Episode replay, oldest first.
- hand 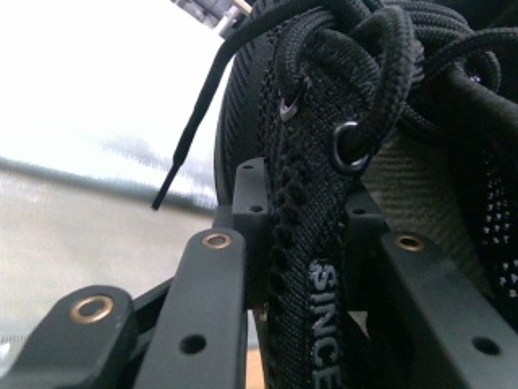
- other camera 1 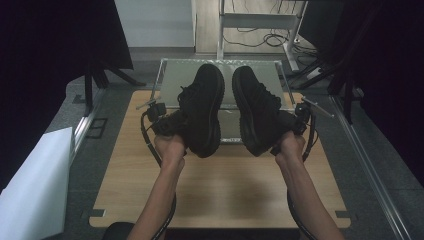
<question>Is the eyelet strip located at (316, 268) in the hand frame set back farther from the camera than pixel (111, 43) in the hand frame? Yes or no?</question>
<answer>no</answer>
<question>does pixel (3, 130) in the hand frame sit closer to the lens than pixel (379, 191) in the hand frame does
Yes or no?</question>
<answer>no</answer>
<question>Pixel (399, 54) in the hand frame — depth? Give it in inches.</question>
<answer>3</answer>
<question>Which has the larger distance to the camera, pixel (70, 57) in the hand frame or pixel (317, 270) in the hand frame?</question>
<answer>pixel (70, 57) in the hand frame</answer>
